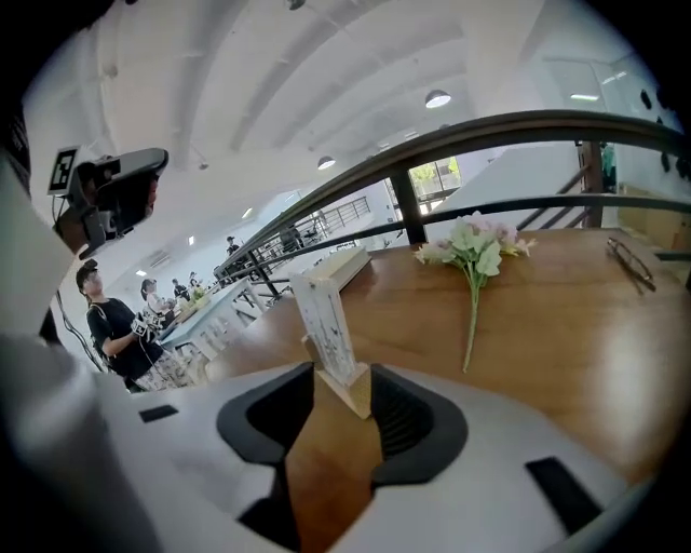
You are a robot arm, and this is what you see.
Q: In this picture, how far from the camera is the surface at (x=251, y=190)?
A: Around 396.0 cm.
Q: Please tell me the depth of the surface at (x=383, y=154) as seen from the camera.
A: Around 41.1 cm.
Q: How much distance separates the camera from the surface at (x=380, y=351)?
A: Around 20.5 cm.
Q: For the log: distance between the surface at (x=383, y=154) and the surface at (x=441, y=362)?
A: Around 53.6 cm.
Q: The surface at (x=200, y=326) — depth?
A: Around 81.6 cm.
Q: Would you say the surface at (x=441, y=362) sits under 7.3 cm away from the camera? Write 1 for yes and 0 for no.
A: 0
